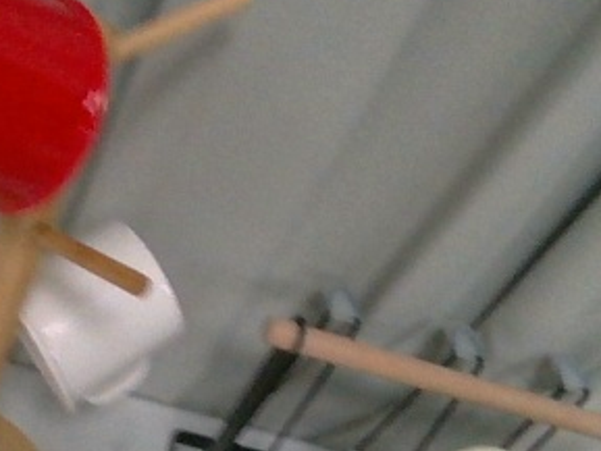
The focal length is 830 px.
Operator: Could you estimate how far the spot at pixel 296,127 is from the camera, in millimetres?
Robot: 369 millimetres
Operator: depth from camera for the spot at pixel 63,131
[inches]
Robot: 9.5 inches
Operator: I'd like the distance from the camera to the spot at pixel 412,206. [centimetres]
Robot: 42.3 centimetres
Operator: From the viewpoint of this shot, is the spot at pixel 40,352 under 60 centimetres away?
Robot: yes
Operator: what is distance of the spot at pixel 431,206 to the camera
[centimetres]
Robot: 42.4 centimetres
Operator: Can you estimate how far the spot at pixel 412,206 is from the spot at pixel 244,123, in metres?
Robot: 0.105 metres
